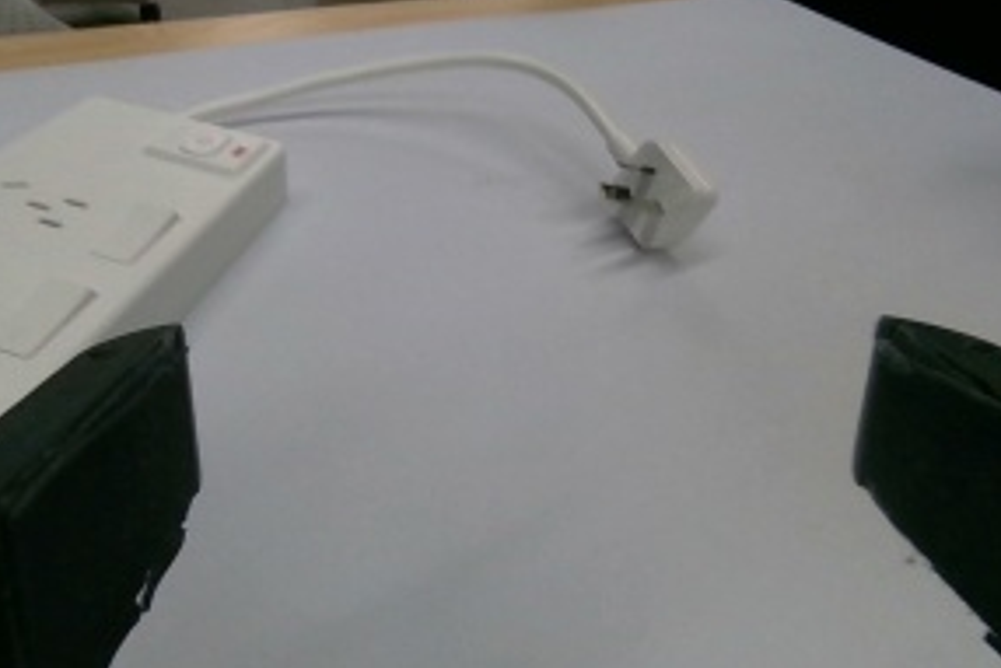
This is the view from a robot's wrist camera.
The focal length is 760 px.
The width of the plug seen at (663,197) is 39 mm.
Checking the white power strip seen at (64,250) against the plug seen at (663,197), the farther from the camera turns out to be the plug.
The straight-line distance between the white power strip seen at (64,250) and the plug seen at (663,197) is 213 mm.
